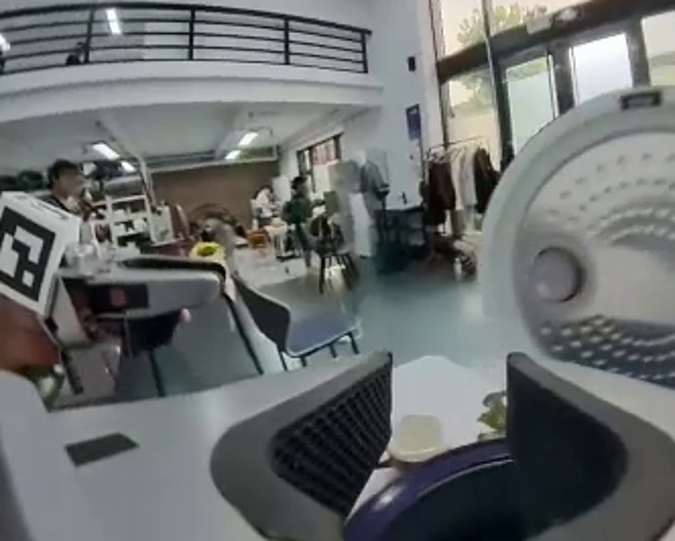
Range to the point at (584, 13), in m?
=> about 1.508 meters
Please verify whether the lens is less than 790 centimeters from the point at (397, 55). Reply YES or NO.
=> YES
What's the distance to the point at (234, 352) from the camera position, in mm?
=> about 2611 millimeters
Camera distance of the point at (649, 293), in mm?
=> about 132 millimeters
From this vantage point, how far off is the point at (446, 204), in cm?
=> about 344.1 centimeters
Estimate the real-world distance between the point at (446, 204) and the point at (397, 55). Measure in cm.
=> about 222.9 centimeters
